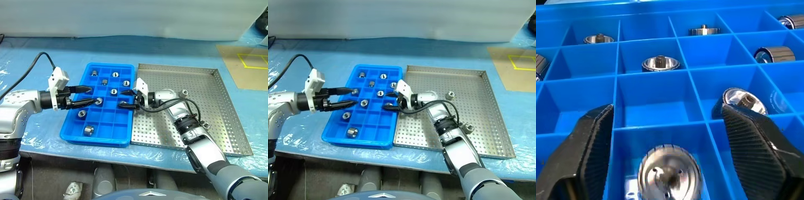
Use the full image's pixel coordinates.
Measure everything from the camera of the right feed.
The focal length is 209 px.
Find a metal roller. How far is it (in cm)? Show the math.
Location: (670, 179)
Endpoints: (638, 181), (701, 175)
Apparent size = √((701 − 638)² + (181 − 175)²) = 63 px
Physical size ≈ 3.4 cm
Depth = focal length × physical size ÷ apparent size = 209 × 3.4 ÷ 63 = 11.3 cm
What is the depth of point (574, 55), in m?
0.191
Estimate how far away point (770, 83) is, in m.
0.150
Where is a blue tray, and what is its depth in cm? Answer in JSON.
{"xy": [650, 104], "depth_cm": 17.8}
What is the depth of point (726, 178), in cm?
9.9
